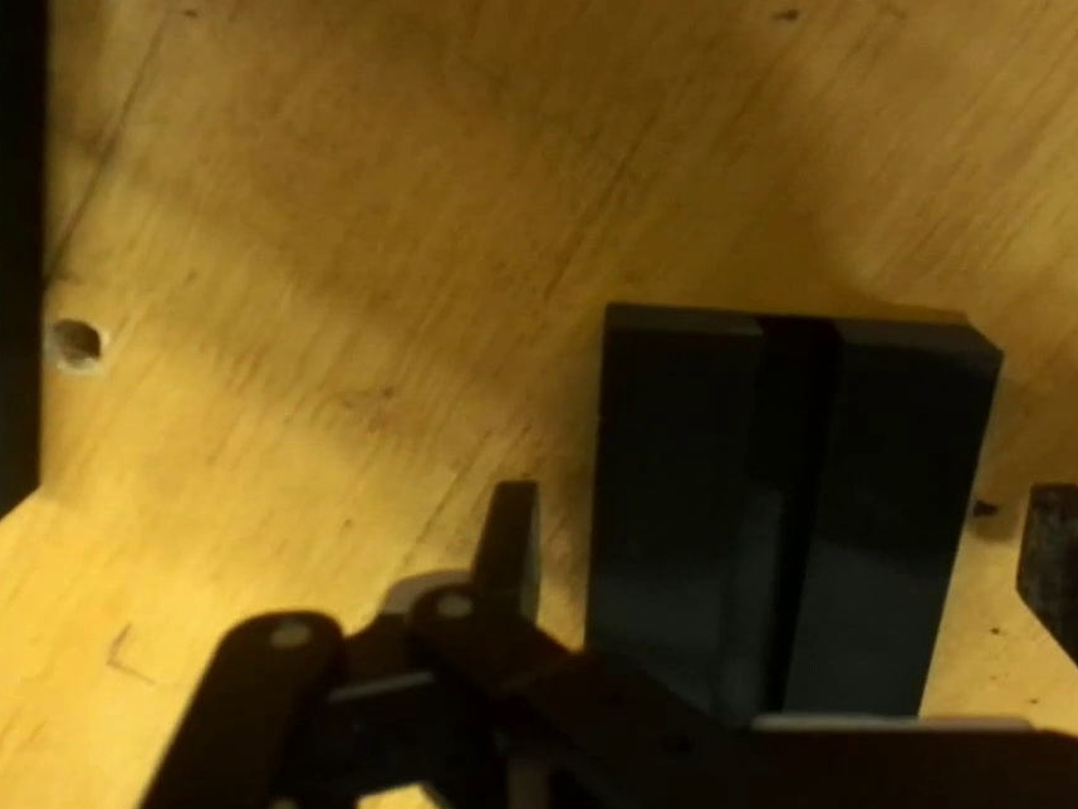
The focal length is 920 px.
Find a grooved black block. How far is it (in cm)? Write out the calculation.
Pixel: (793, 425)
Edges: (595, 508), (961, 529)
Apparent span = √((961 - 595)² + (529 - 508)²) = 367 px
Physical span ≈ 6.4 cm
Distance from the camera = focal length × physical span / apparent span = 920 × 6.4 / 367 = 16.0 cm
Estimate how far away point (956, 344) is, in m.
0.15
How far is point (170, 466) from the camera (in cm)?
17.3
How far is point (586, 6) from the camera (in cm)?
14.1
